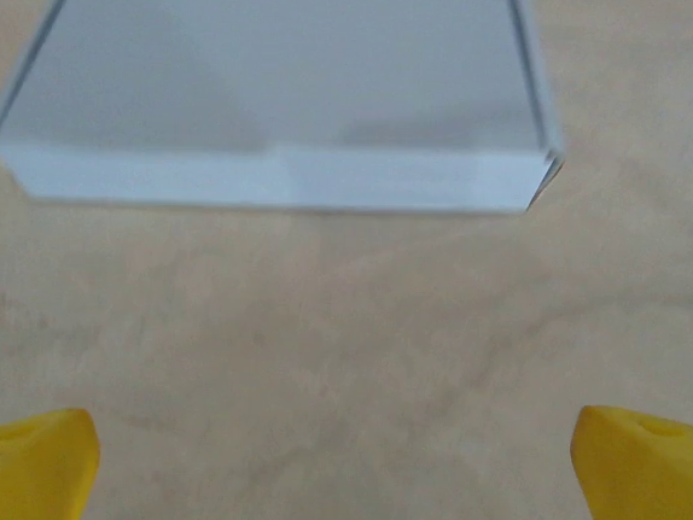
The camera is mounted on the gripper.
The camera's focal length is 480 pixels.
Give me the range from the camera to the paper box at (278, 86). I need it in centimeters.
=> Roughly 17.4 centimeters.
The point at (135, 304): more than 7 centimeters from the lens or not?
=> yes
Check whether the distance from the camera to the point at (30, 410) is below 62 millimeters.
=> no
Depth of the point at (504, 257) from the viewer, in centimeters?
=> It's 17.8 centimeters away.
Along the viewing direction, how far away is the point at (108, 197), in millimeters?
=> Somewhere near 183 millimeters.
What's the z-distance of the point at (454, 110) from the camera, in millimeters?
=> About 170 millimeters.
